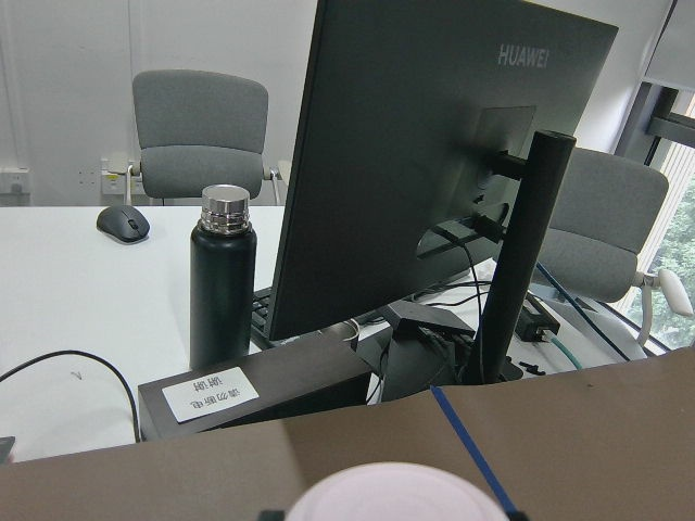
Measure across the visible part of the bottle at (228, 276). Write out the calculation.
True size ≈ 6.7 cm
Opposite edges: (190, 276), (253, 276)
Size in pixels = 253 - 190 = 63 px
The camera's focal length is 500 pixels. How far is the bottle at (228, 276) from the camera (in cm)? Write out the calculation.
Depth = focal length · true size / size in pixels = 500 · 6.7 / 63 = 53.2 cm
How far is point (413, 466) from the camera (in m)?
0.160
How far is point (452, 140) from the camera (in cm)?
48.0
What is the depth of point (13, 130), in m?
1.885
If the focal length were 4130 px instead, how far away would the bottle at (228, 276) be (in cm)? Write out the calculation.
Depth = focal length · true size / size in pixels = 4130 · 6.7 / 63 = 439.2 cm
